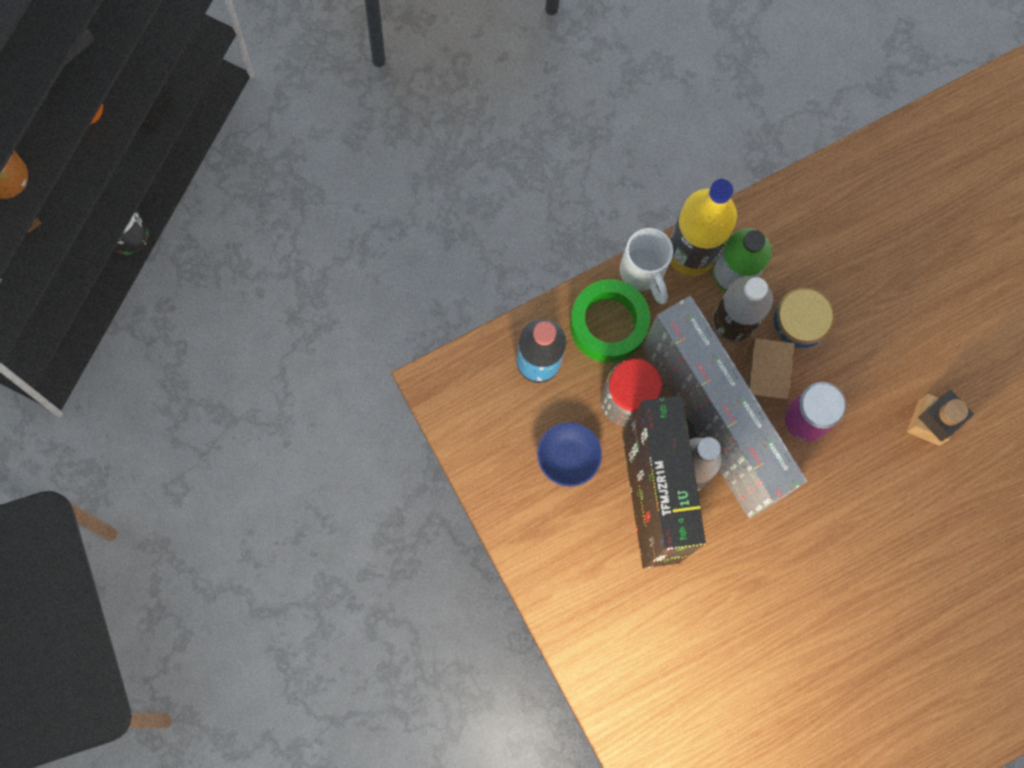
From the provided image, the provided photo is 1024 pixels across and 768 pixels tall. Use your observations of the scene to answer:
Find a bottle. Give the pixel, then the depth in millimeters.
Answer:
(540, 350), 2384 millimeters

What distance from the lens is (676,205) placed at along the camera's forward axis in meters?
3.57

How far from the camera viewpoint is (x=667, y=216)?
11.682ft

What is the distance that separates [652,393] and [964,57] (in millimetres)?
1611

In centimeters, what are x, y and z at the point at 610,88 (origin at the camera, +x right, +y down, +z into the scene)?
(20.5, -61.6, 361.1)

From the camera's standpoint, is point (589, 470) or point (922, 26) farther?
point (922, 26)

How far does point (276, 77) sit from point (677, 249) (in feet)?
4.55

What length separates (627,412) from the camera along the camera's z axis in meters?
2.42

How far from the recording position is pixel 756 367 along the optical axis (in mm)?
2485

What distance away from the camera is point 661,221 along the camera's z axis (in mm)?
3558

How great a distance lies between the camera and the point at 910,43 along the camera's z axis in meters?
3.65

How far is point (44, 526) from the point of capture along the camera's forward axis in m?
2.94

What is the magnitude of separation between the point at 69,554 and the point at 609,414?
102.1 centimetres

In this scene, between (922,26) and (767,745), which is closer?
(767,745)

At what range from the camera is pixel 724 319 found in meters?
2.47

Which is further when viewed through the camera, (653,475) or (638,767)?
(638,767)

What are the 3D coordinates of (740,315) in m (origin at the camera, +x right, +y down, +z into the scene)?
(0.319, -0.095, 2.416)

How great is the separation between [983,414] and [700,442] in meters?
0.51
